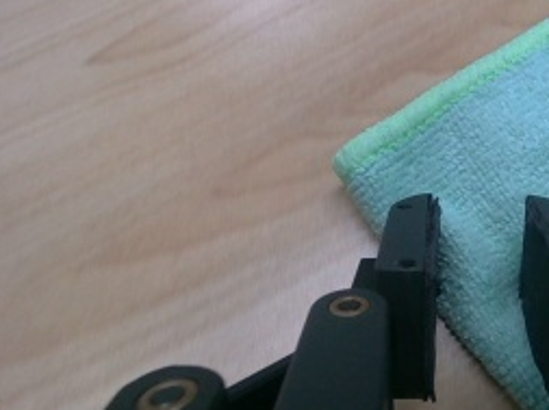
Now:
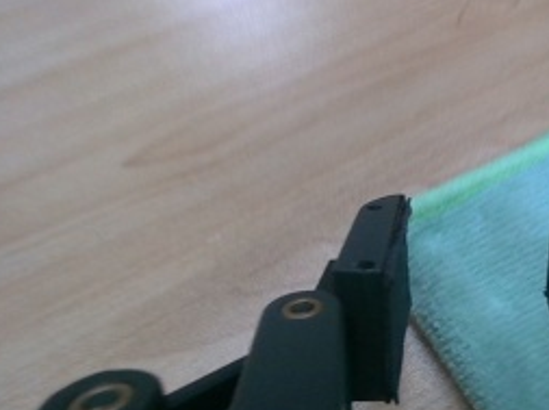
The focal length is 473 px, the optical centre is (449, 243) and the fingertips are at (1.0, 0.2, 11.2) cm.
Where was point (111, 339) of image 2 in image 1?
[83, 245]
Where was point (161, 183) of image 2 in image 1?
[130, 80]
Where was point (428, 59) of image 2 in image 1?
out of view
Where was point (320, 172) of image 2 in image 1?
[304, 62]
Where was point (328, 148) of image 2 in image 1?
[313, 36]
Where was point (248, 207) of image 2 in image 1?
[226, 102]
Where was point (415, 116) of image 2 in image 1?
out of view
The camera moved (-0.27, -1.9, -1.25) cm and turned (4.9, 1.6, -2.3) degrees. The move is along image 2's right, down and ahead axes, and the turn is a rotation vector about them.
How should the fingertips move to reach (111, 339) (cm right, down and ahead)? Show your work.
In image 1: (83, 245)
Lens distortion: small
Corrected for the turn = (83, 245) rotated by (-4.9, -1.6, 2.3) degrees = (60, 271)
Shift in y = 271 - 339 = -68 px
Pixels from centre = 271 - 243 = 28 px
Depth = (focal length * move down - pixels from centre * move ahead) / shift = (473 * (-1.9) - 28 * (-1.25)) / (-68) = (-898.7 - (-35)) / (-68) = -863.7 / (-68) = 12.7 cm
Right of the camera = (x - centre x) * depth / focal length = (111 - 449) * 12.7 / 473 = -9.1 cm
Down from the camera = (y - centre y) * depth / focal length = (339 - 243) * 12.7 / 473 = 2.6 cm
Offset = (right, down, depth) - fingertips = (-9.1, 2.6, 12.7) - (1.0, 0.2, 11.2) = (-10.1, 2.4, 1.5) cm
Is that point where the fingertips would close? no
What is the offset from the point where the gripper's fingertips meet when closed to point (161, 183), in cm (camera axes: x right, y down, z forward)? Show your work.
In image 1: (130, 80)
Lens distortion: small
Corrected for the turn = (130, 80) rotated by (-4.9, -1.6, 2.3) degrees = (125, 109)
Shift in y = 109 - 183 = -74 px
Pixels from centre = 109 - 243 = -134 px
Depth = (focal length * move down - pixels from centre * move ahead) / shift = (473 * (-1.9) - (-134) * (-1.25)) / (-74) = (-898.7 - 167.5) / (-74) = -1066.2 / (-74) = 14.4 cm
Right of the camera = (x - centre x) * depth / focal length = (161 - 449) * 14.4 / 473 = -8.8 cm
Down from the camera = (y - centre y) * depth / focal length = (183 - 243) * 14.4 / 473 = -1.8 cm
Offset = (right, down, depth) - fingertips = (-8.8, -1.8, 14.4) - (1.0, 0.2, 11.2) = (-9.8, -2.0, 3.2) cm
Is that point where the fingertips would close? no
